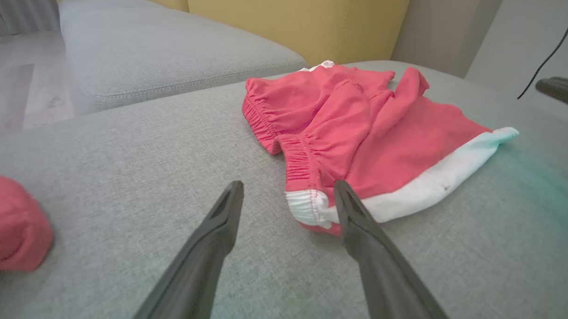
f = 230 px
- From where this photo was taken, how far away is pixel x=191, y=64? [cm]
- About 49.4 cm.
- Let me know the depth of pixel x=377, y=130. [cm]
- About 18.3 cm.
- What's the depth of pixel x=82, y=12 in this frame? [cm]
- About 101.6 cm.
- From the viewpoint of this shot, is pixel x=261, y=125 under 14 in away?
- Yes.
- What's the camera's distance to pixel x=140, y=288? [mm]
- About 110 mm.
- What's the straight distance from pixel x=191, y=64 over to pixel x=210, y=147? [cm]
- About 37.4 cm.
